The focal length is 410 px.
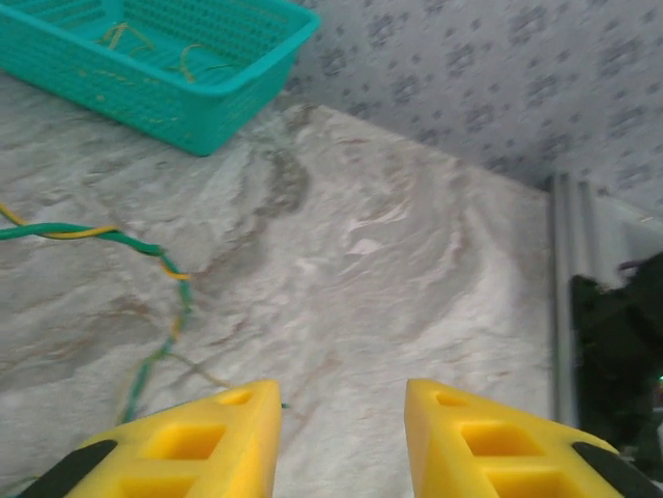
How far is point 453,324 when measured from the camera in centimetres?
37.9

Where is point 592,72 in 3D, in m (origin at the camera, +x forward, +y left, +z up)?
(0.504, -0.320, 0.222)

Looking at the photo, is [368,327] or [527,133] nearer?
[368,327]

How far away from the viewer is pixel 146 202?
0.397 m

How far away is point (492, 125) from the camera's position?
590mm

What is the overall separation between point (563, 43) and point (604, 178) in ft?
0.684

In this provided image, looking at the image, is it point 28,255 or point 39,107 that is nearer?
point 28,255

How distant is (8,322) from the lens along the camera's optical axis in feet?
0.971

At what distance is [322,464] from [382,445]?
47mm

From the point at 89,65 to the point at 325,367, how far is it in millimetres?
366

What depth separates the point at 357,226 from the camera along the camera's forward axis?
1.431ft

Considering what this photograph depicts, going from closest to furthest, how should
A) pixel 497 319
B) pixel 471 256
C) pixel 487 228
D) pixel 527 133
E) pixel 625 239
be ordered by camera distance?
pixel 497 319 → pixel 471 256 → pixel 487 228 → pixel 625 239 → pixel 527 133

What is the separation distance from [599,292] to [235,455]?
1.580ft

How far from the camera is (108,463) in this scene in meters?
0.058

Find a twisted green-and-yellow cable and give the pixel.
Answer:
(184, 296)

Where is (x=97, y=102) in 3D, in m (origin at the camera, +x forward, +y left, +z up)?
(0.442, 0.262, 0.162)

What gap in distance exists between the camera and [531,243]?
0.480 m

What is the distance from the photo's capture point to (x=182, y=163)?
1.457ft
